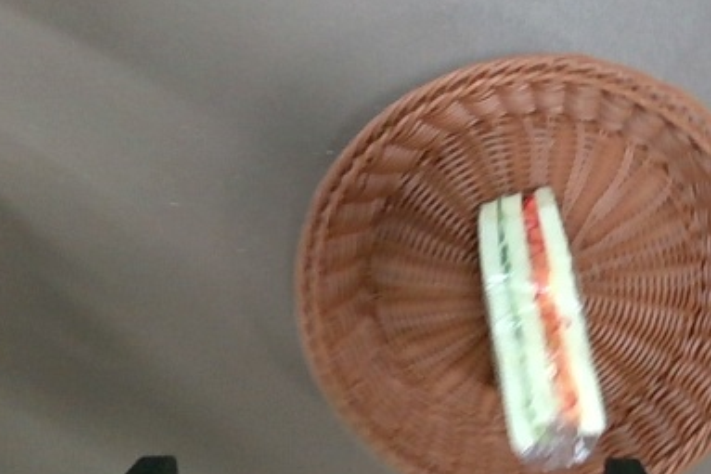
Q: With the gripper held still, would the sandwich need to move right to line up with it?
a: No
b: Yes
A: a
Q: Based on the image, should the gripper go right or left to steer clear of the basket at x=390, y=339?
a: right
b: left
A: a
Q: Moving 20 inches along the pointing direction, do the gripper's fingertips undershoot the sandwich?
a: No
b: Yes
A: a
